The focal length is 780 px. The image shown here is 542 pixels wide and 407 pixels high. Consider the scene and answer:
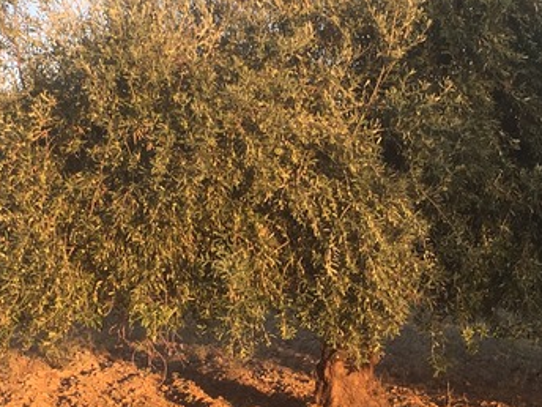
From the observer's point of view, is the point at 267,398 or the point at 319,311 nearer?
the point at 319,311

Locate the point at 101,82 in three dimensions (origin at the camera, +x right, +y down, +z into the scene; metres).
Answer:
(-1.63, -1.16, 7.55)

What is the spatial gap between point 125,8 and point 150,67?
127 centimetres

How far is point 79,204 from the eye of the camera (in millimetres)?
7743

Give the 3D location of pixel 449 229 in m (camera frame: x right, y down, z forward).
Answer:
(1.96, 0.28, 8.51)

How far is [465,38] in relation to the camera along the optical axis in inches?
322

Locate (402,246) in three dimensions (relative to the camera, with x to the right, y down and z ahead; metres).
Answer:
(1.30, 0.43, 7.67)

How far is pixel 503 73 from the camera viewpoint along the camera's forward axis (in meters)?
8.06

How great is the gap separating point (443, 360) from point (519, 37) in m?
3.88

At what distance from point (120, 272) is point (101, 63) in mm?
2025

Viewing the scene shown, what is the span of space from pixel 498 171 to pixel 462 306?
160cm

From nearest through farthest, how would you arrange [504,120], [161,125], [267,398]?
[161,125] < [504,120] < [267,398]

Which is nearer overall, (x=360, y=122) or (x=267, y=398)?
(x=360, y=122)

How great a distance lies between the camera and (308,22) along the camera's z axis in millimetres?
7885

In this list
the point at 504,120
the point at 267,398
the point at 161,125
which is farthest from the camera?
the point at 267,398

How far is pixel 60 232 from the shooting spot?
25.8 ft

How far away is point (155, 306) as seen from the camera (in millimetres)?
7860

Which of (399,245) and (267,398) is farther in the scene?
(267,398)

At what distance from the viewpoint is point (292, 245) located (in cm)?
808

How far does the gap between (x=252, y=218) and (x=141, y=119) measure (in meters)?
1.44

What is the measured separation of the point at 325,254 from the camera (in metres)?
7.80

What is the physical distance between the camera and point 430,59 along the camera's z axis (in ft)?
27.8

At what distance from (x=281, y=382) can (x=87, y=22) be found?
7.33 meters
